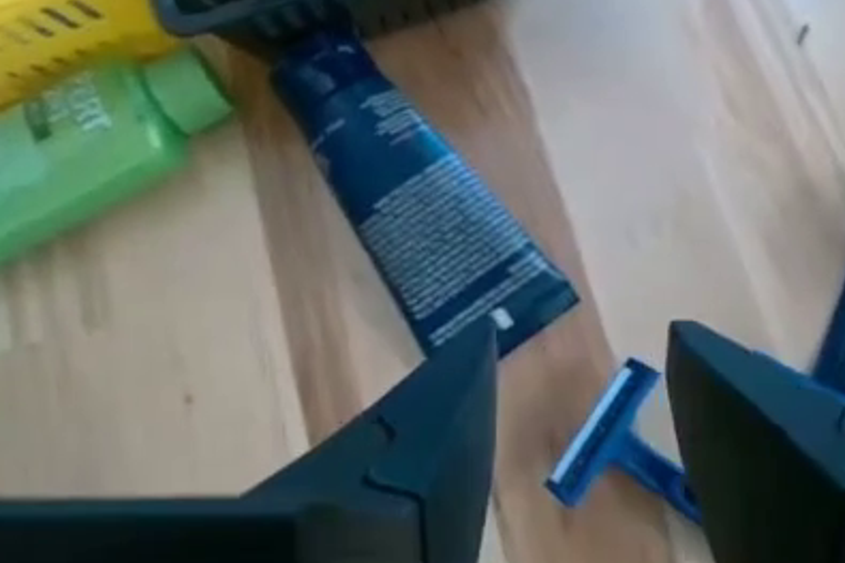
Q1. After swapping the positions of the small bright green bottle located at (33,155) and the dark blue flat tube in an editor, which side of the dark blue flat tube is the small bright green bottle located at (33,155) on, left or right?
A1. right

Q2. Approaching the dark blue flat tube to sweep it apart from the small bright green bottle located at (33,155): come at it from the left or right, in camera terms?
A2. left

